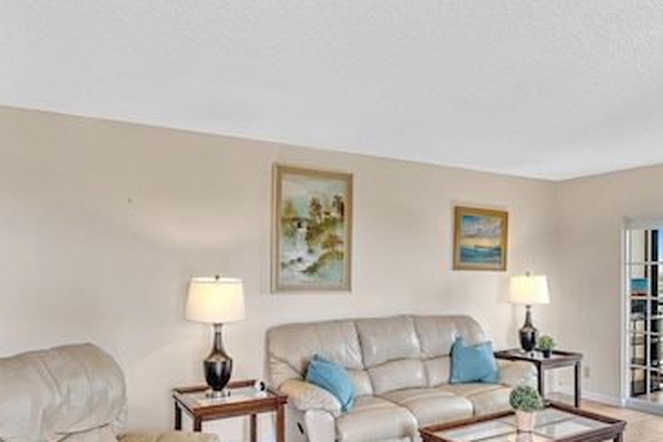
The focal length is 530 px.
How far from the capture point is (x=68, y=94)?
3291mm

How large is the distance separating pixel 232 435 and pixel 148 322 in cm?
104

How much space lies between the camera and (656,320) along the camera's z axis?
15.9 ft

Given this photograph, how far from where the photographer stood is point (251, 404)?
3.25 metres

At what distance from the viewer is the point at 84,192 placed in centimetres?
363

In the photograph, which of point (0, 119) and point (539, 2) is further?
point (0, 119)

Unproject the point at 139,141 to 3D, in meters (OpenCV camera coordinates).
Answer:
(-1.29, -0.52, 3.83)

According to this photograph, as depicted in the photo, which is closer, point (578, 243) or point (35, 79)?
point (35, 79)

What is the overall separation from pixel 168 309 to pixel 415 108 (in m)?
2.17

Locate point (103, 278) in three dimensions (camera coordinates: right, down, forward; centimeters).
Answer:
(-149, 40, 362)

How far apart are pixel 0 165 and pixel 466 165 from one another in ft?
12.1

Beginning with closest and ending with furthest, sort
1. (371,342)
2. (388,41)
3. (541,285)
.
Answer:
(388,41), (371,342), (541,285)

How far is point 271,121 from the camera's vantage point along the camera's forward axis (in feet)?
12.3

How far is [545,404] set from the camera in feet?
11.4

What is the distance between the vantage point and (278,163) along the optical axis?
14.0 feet

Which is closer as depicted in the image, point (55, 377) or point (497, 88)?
point (55, 377)

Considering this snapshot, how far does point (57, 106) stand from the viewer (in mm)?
3520

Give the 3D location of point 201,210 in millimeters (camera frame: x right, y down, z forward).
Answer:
(-919, -50, 3966)

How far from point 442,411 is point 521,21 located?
2574 millimetres

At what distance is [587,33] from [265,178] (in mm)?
2525

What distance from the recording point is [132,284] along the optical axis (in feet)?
12.1

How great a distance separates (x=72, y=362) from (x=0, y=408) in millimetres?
474

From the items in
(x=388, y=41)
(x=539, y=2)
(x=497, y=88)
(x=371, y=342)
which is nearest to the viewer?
(x=539, y=2)
